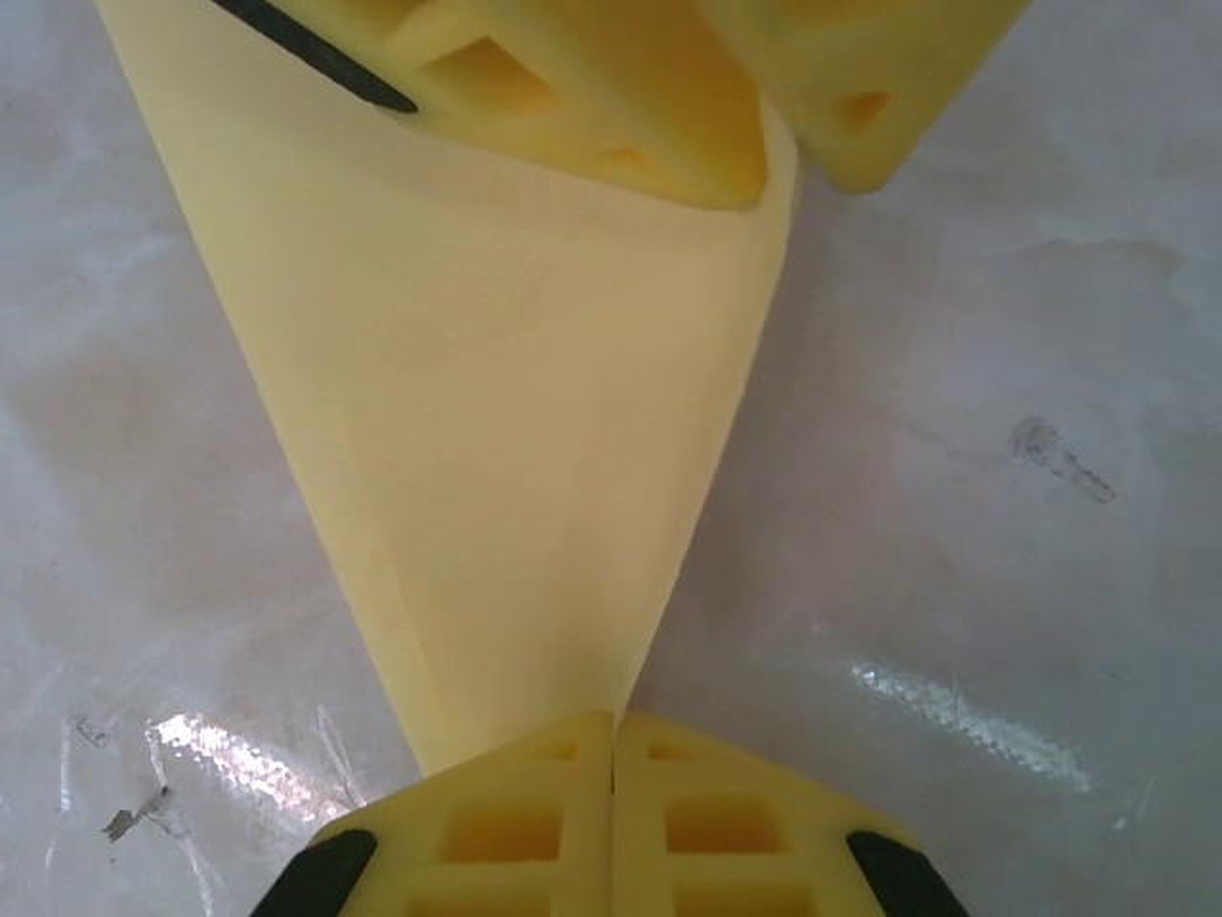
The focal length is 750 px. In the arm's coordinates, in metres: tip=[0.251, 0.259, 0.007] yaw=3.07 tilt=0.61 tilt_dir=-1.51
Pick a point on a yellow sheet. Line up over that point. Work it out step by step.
Yellow sheet: pixel (499, 348)
Going straight down, the gripper lands at: (618, 746)
Offset right in the image: about -0.016 m
Offset up in the image: about 0.052 m
Image right, in the arm's axes = (cos(yaw), sin(yaw)) = (cos(3.07), sin(3.07)) = (-0.997, 0.072)
Image up, in the arm's axes = (-sin(yaw), cos(yaw)) = (-0.072, -0.997)
Move = offset right * image right + offset up * image up = -0.016 * (-0.997, 0.072) + 0.052 * (-0.072, -0.997) = (0.012, -0.053) m
Goal = tip + move = (0.251, 0.259) + (0.012, -0.053) = (0.263, 0.206) m
Distance to move = sqrt(0.012^2 + (-0.053)^2) = 0.054 m
Lined up already (within 0.02 m)? 0.054 >= 0.02, so no
